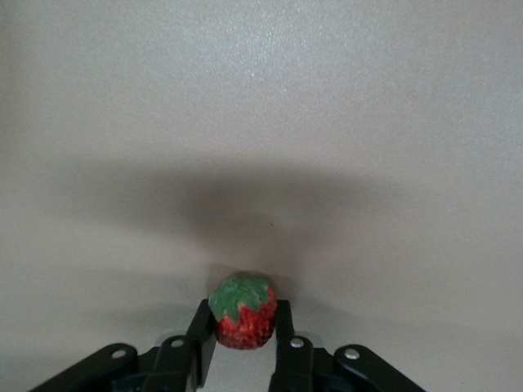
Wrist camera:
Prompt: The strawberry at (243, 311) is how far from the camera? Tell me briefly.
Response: Approximately 13.7 centimeters.

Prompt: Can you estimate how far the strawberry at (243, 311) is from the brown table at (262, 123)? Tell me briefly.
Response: Estimated: 8.2 centimeters.

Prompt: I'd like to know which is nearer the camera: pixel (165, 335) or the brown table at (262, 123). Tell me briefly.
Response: The nearer one is the brown table at (262, 123).

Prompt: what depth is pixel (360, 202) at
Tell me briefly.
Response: The camera is 14.7 centimeters from pixel (360, 202).

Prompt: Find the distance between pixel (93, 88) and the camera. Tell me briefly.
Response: I'd say 13.2 centimeters.

